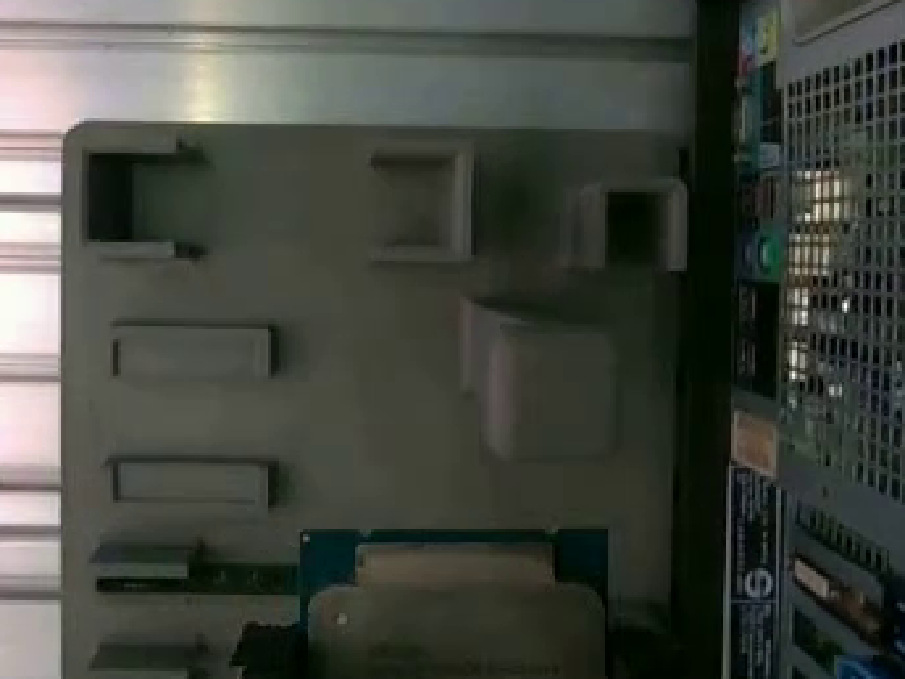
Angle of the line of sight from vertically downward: 6 deg
